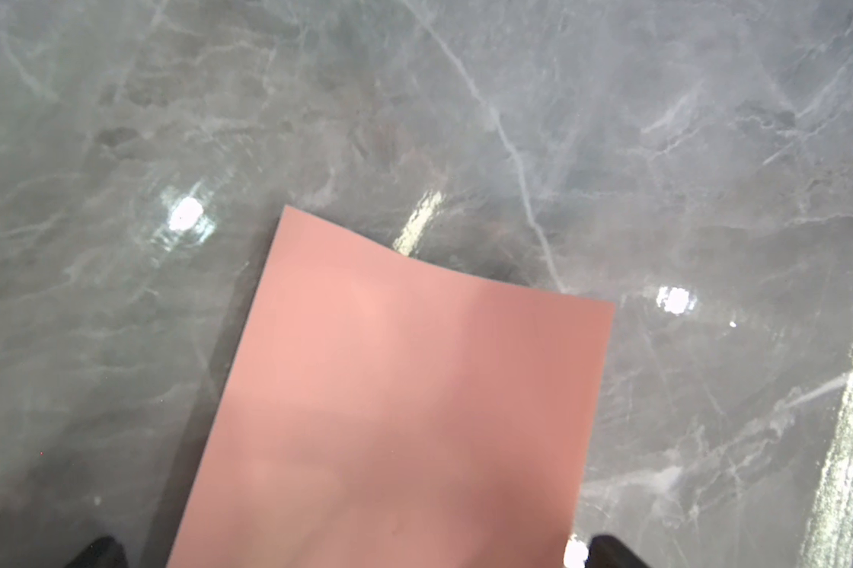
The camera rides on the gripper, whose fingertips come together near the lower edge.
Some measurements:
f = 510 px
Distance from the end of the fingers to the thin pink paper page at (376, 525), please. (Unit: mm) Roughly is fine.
~15 mm.
